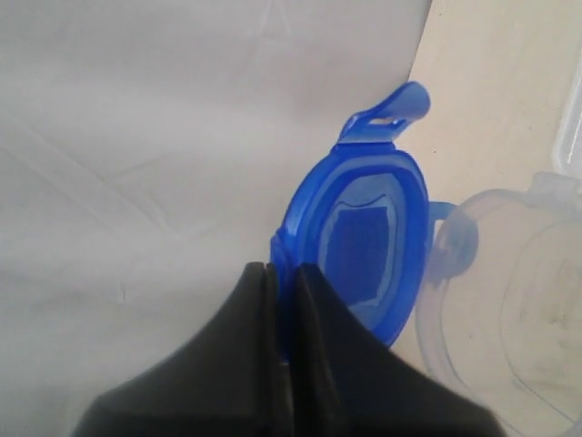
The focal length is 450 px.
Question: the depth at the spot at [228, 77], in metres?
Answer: About 0.455 metres

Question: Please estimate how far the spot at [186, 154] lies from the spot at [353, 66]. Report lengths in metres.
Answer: About 0.205 metres

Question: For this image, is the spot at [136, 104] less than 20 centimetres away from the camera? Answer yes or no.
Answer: No

